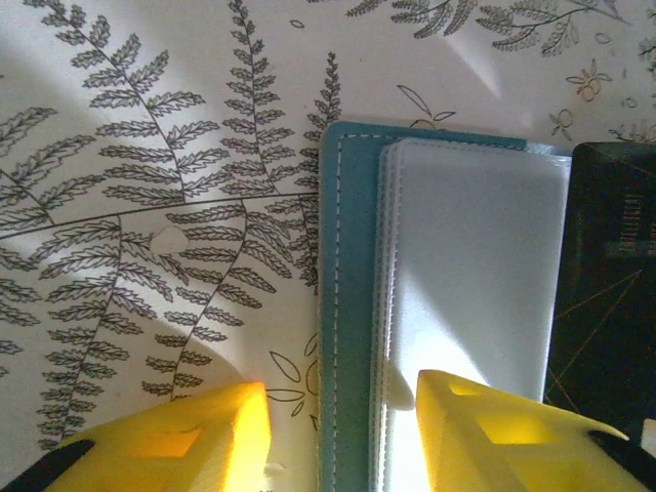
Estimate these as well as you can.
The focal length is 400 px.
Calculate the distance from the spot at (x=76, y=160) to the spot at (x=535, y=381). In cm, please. 12.9 cm
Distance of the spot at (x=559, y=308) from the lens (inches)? 4.4 in
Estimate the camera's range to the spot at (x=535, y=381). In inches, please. 4.5 in
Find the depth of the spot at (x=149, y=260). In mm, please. 83 mm
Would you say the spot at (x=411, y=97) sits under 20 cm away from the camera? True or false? True
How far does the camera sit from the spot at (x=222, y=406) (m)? 0.075 m
